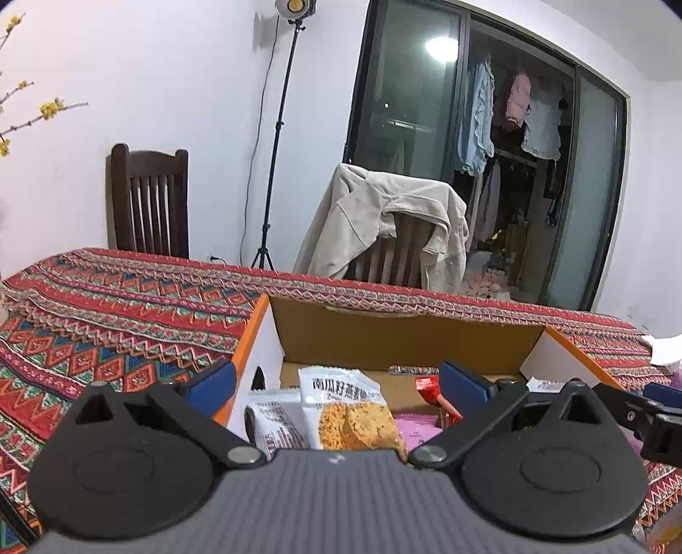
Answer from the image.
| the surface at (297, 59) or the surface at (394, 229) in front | The surface at (394, 229) |
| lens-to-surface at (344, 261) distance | 106.8 cm |
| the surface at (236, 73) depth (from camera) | 117.4 cm |
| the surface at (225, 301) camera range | 42.3 cm |
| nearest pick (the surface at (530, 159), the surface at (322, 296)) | The surface at (322, 296) |
